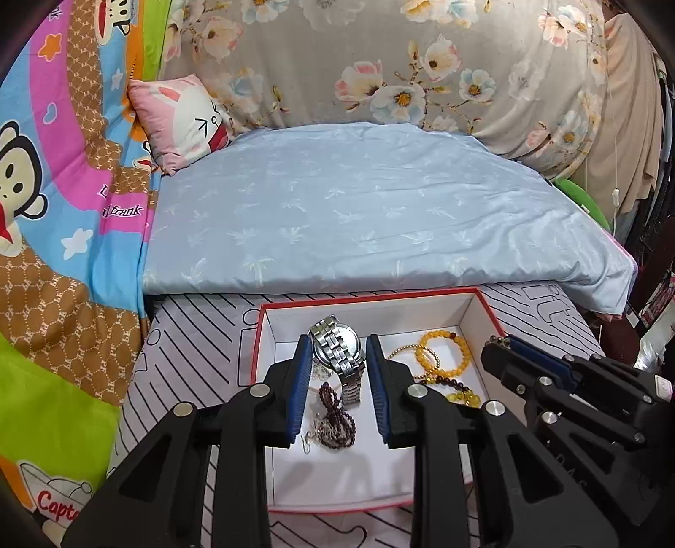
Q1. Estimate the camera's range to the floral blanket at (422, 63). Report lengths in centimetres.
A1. 68.1cm

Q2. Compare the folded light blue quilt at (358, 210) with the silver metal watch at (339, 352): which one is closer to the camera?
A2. the silver metal watch

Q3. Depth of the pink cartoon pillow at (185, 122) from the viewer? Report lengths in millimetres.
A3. 584mm

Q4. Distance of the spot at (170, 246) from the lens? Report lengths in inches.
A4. 13.7in

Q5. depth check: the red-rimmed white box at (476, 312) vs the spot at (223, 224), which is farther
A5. the spot at (223, 224)

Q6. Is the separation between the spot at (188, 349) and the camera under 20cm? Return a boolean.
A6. false

